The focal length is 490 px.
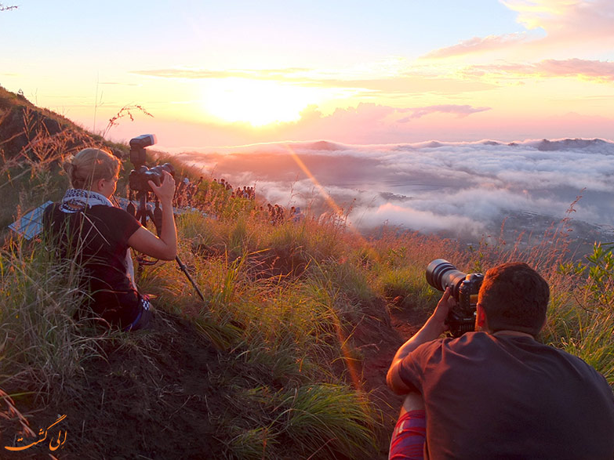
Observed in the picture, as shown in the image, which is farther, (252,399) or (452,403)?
(252,399)

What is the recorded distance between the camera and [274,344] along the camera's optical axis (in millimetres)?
3788

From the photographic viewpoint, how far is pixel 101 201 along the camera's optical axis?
3034 millimetres

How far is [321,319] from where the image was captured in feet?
15.9

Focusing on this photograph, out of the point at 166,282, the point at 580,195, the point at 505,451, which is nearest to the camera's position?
the point at 505,451

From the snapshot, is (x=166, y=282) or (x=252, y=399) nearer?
(x=252, y=399)

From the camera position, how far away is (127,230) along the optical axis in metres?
2.92

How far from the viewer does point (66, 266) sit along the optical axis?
278 centimetres

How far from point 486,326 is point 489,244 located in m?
6.89

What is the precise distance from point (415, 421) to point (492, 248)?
649 cm

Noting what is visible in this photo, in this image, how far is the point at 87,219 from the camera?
112 inches

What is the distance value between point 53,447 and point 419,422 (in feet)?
5.43

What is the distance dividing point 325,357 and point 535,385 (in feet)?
8.36

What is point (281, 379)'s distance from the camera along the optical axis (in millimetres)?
3556

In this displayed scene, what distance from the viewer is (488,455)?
74.6 inches

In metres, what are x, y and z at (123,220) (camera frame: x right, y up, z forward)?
(-1.11, 0.06, 2.93)

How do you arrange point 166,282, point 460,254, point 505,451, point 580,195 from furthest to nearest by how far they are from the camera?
point 460,254 > point 580,195 > point 166,282 > point 505,451

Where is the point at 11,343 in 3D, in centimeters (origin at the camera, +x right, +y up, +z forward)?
(-145, -56, 238)

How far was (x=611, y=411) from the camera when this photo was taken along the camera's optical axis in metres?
1.98

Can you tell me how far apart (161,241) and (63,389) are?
1.02 meters

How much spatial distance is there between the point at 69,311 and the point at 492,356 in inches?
85.7

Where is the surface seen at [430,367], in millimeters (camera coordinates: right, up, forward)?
(551, -614, 2167)

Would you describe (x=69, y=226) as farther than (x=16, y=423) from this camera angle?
Yes
